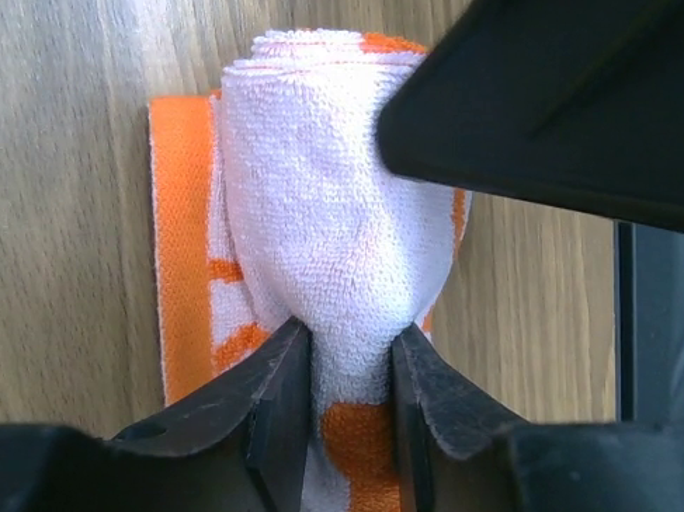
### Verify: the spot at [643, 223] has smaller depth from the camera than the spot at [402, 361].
yes

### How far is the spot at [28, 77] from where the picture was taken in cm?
12.6cm

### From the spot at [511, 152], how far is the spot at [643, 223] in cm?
2.3cm

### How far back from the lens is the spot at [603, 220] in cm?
26.3cm

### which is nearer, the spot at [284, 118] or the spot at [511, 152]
the spot at [511, 152]

